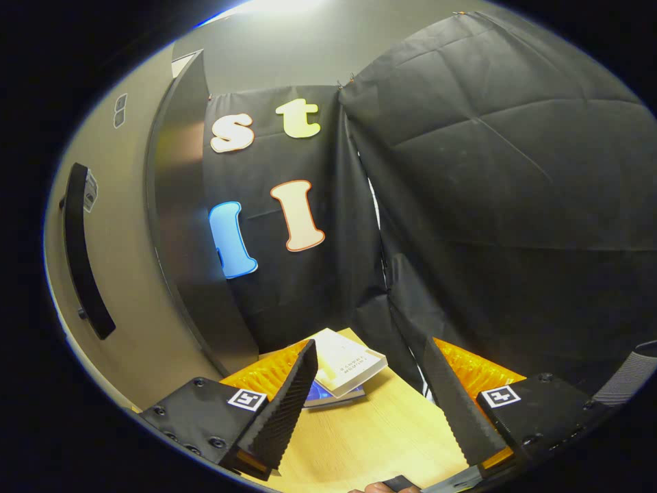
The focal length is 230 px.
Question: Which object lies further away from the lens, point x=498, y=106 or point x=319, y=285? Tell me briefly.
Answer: Point x=319, y=285, I'd say.

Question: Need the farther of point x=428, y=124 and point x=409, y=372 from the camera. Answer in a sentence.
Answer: The farther one is point x=409, y=372.

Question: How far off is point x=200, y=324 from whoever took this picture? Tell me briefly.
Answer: Looks like 30.7 cm.

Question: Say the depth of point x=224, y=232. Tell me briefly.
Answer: Looks like 70.3 cm.

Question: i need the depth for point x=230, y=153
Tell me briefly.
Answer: Looks like 72.8 cm.

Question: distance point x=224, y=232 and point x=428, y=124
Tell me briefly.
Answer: About 75.1 cm.

